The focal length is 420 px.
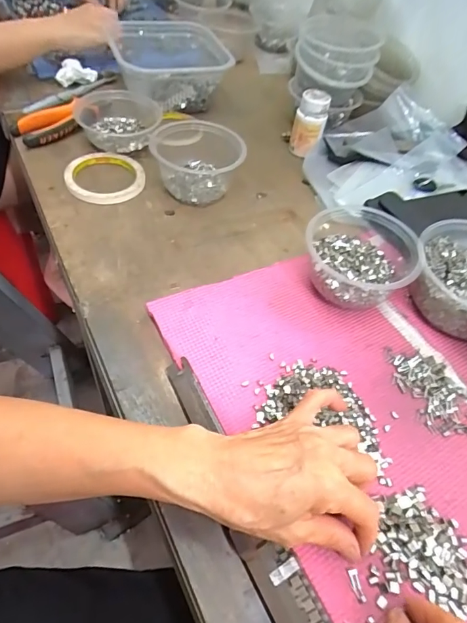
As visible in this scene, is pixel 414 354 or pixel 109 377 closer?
pixel 109 377

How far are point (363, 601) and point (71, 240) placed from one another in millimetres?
432

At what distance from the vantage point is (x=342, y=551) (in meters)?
0.287

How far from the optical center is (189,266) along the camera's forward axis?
467 mm

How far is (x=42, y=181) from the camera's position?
1.713ft

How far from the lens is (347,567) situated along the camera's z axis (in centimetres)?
29.6

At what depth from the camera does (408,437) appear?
0.362m

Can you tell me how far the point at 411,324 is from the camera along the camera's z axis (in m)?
0.442

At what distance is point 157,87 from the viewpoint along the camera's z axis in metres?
0.636

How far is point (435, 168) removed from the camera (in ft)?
2.037

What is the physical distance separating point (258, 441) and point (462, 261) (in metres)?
0.310

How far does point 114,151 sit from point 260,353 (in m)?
0.354

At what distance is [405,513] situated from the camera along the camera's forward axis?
0.315 meters

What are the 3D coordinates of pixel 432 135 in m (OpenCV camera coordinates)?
(0.306, -0.271, 0.649)

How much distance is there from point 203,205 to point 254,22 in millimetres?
604

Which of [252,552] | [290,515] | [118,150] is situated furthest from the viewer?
[118,150]

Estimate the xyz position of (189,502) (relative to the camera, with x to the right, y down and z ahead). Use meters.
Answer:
(-0.027, 0.119, 0.262)

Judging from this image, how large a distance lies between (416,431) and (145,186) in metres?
0.422

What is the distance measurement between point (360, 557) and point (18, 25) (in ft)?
2.443

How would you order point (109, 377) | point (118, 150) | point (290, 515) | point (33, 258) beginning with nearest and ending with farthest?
point (290, 515) → point (109, 377) → point (118, 150) → point (33, 258)

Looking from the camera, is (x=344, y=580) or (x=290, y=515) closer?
(x=290, y=515)

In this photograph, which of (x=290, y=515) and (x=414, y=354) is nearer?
(x=290, y=515)

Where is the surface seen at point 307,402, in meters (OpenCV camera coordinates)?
(0.055, 0.067, 0.313)
